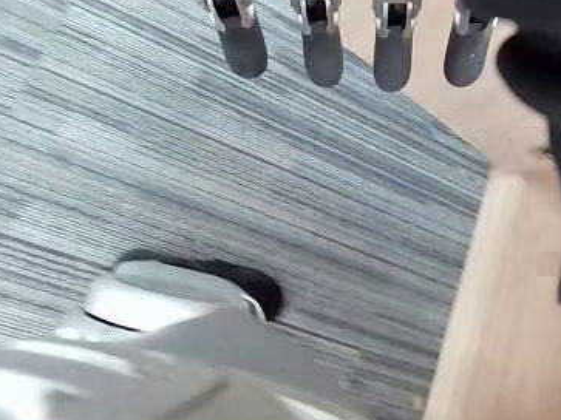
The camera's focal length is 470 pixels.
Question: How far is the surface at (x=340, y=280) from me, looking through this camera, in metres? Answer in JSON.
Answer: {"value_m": 0.623}

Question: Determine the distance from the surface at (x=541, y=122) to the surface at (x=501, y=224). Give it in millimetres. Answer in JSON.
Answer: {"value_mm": 190}

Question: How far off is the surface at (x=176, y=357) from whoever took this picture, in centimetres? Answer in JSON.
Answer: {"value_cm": 15.7}

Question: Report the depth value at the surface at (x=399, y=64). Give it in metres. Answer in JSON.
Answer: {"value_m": 0.158}

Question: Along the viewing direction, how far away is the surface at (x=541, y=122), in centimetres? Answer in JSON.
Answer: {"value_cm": 47.4}

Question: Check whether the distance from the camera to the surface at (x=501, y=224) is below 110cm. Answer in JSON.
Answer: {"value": true}

